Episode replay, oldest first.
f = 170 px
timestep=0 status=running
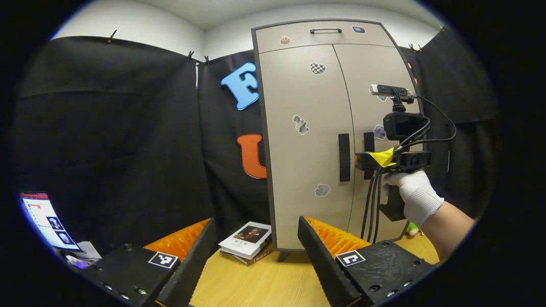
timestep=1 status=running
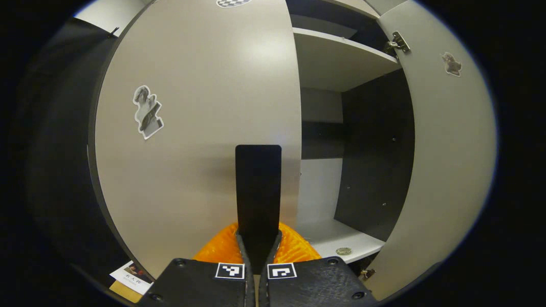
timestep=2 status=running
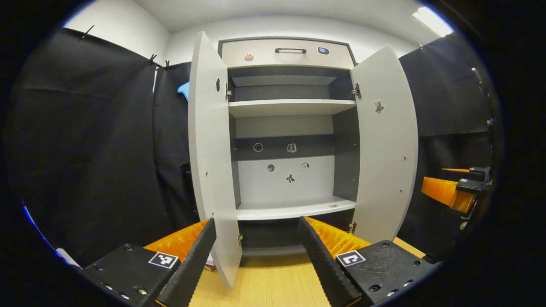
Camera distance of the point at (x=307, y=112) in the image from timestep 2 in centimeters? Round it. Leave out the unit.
70

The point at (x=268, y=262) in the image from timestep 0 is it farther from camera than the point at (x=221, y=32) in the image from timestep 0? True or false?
false

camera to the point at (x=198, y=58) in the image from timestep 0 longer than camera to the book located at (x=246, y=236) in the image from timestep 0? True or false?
true

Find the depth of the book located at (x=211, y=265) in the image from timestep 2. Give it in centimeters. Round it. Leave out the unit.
49

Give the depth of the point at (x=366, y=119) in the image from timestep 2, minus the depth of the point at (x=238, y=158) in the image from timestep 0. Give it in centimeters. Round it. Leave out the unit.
-52

